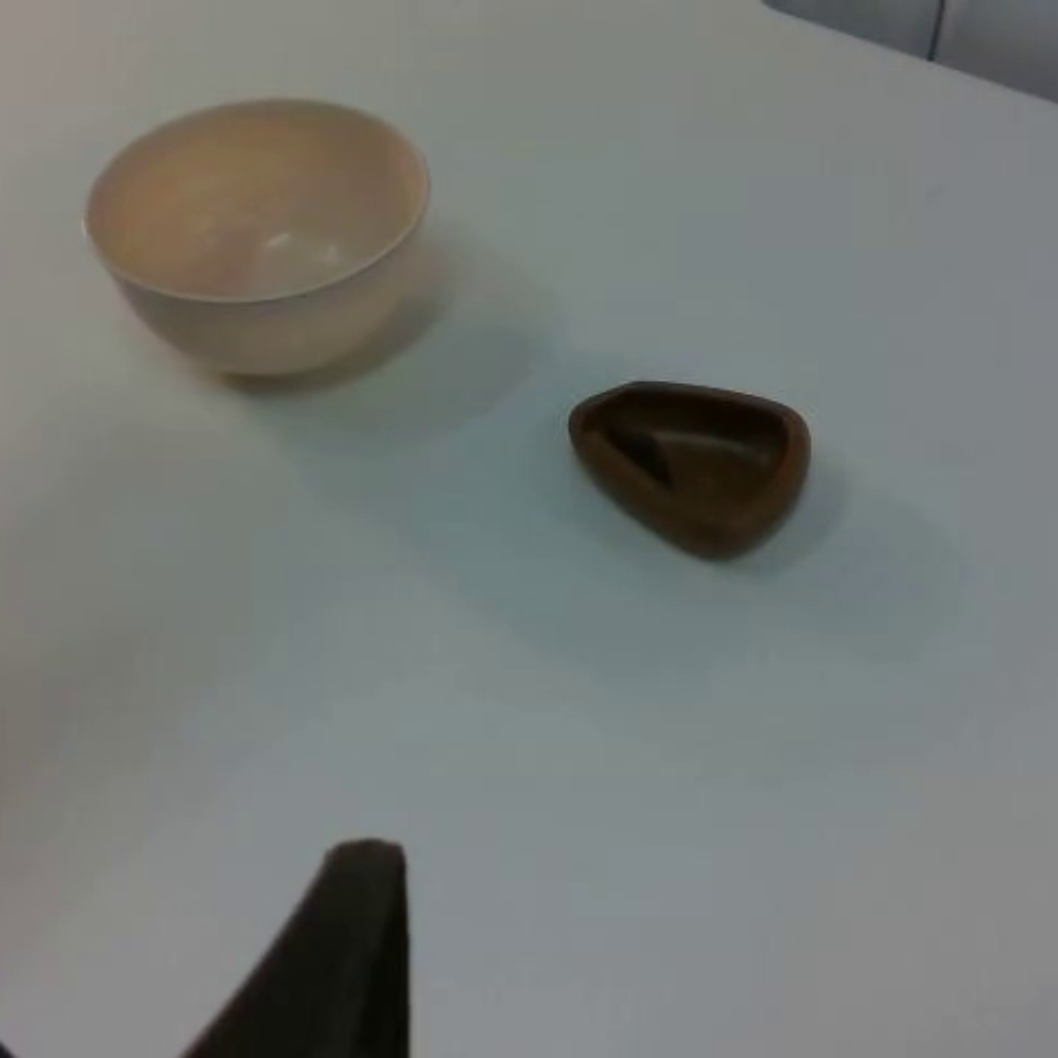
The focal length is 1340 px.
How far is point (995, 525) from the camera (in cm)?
51.7
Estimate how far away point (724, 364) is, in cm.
58.5
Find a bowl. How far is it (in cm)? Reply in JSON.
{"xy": [256, 221], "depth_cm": 63.3}
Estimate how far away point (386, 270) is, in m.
0.538
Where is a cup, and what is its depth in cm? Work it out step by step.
Pixel: (691, 461)
Endpoints: (572, 446), (801, 492)
Size in the image = sqrt((801 - 572)^2 + (492 - 446)^2) = 234 px
Physical size: about 9.1 cm
Distance = focal length * physical size / size in the image = 1340 * 9.1 / 234 = 52.1 cm
